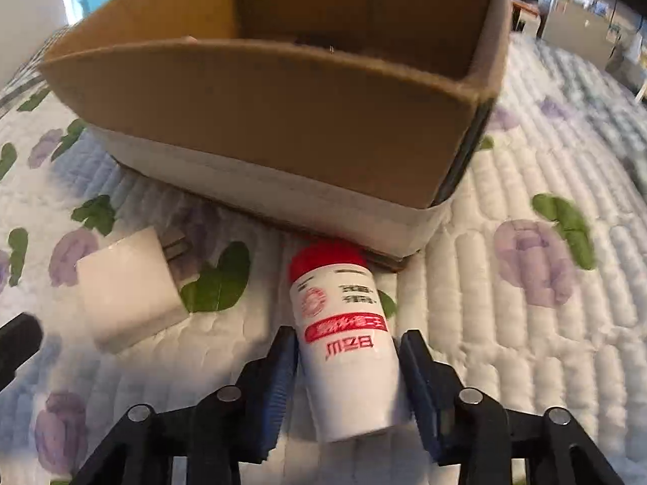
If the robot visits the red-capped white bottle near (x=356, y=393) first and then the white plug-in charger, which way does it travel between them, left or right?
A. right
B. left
B.

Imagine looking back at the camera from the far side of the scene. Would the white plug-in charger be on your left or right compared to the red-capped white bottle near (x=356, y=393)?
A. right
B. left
A.

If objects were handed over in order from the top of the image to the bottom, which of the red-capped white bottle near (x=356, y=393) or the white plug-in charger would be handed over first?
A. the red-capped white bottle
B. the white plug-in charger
B.

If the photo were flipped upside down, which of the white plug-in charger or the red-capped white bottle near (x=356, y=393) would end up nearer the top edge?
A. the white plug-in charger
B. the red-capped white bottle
B.

